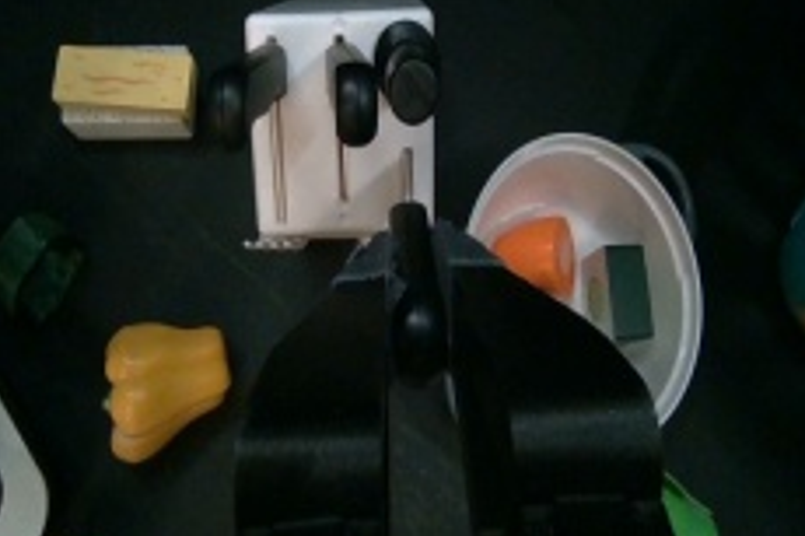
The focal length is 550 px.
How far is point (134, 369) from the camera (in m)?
0.272
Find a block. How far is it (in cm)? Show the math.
Position in the image: (614, 278)
Edge pixels: (585, 299), (647, 289)
Apparent span = sqrt((647 - 585)^2 + (299 - 289)^2) = 63 px
Actual span ≈ 3.3 cm
Depth = focal length * actual span / apparent span = 550 * 3.3 / 63 = 28.8 cm
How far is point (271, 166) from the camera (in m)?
0.223
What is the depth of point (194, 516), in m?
0.297
